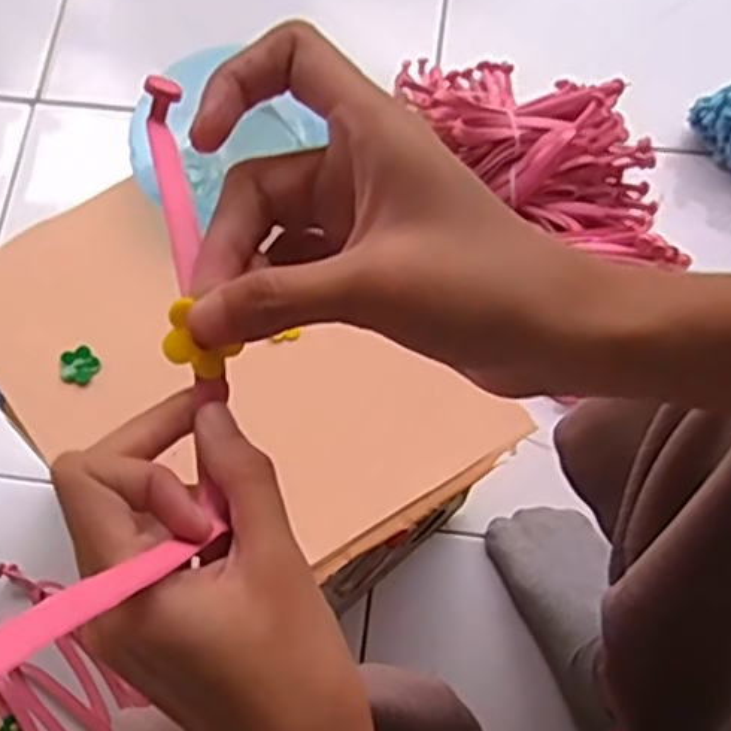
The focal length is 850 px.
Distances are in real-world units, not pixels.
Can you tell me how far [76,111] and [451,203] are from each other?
28.45 inches

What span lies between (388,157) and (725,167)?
2.275 feet

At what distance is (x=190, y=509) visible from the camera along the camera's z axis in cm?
21.8

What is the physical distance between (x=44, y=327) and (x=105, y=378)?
49 mm

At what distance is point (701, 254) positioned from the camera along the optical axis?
2.929ft

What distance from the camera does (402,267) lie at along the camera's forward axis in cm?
22.3

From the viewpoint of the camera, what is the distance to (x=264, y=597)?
217 millimetres

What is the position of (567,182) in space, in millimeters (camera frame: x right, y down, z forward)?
(163, -144, 765)

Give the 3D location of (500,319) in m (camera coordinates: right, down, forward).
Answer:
(0.034, -0.010, 0.228)

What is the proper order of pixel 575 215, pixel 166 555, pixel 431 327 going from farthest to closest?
pixel 575 215 > pixel 431 327 > pixel 166 555

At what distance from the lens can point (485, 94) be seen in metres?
0.824

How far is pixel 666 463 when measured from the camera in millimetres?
385

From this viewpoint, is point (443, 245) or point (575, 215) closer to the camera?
point (443, 245)

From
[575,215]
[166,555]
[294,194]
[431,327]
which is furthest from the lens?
[575,215]

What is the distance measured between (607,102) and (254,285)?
0.609 m

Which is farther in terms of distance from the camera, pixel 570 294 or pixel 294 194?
pixel 294 194

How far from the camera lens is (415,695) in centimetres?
33.3

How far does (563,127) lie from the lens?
0.757m

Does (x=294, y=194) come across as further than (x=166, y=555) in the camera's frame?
Yes

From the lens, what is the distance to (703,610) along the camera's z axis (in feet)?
1.187

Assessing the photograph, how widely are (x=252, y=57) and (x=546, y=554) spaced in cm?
50.8

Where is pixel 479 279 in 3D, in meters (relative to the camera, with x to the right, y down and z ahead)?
(0.028, -0.020, 0.225)

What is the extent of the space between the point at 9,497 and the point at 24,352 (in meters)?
0.276
